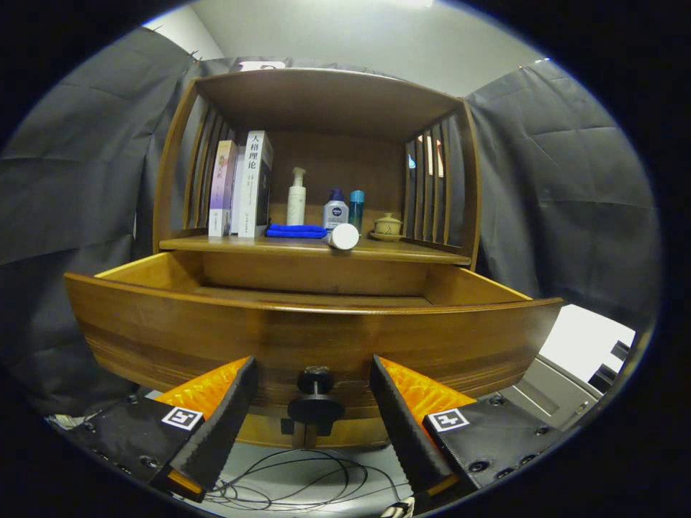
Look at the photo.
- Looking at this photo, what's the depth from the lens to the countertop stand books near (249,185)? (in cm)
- About 42.7 centimeters.
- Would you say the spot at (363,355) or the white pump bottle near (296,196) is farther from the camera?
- The white pump bottle near (296,196) is further away.
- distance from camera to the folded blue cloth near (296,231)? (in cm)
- Depth: 50.8 centimeters.
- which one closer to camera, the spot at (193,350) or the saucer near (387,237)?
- That would be the spot at (193,350).
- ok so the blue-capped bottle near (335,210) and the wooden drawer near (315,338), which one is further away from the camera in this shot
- The blue-capped bottle is more distant.
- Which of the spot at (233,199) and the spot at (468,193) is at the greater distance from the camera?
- The spot at (233,199) is farther.
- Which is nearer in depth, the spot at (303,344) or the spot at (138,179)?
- The spot at (303,344), it seems.
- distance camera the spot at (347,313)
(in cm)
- Around 14.3 centimeters.
